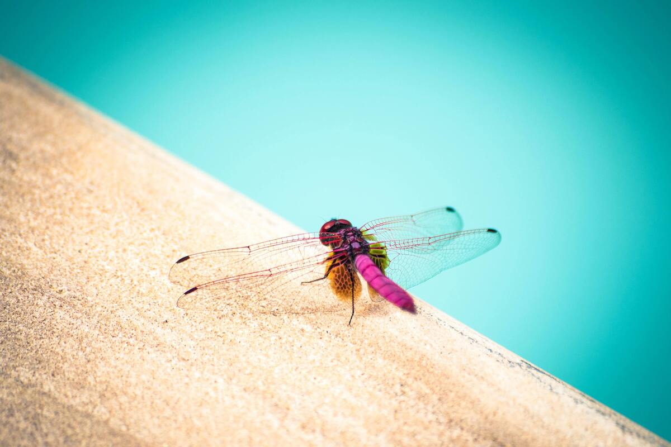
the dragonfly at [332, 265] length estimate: 0.06 metres
